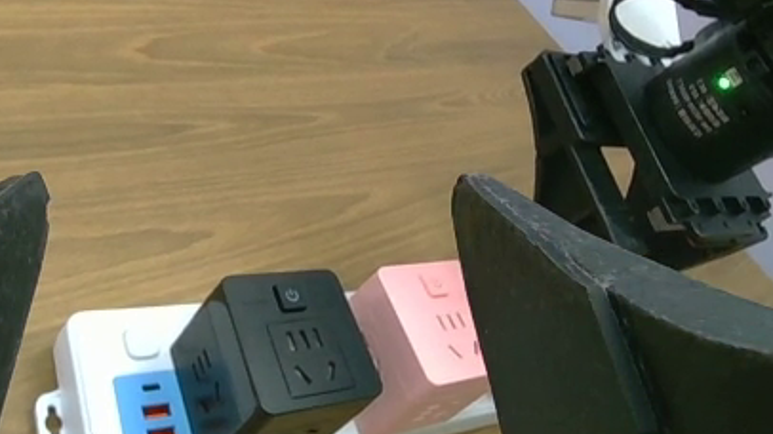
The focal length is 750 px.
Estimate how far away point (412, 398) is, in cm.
32.6
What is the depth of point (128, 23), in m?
0.531
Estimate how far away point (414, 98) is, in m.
0.638
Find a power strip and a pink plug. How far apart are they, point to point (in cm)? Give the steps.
Power strip: pixel (103, 345), depth ~ 32.1 cm
Pink plug: pixel (412, 307), depth ~ 33.8 cm
Difference across the image ~ 13.7 cm
Depth difference = 33.8 - 32.1 = 1.7 cm
Total distance = sqrt(difference across the image**2 + depth difference**2) = sqrt(13.7**2 + 1.7**2) = 13.8 cm
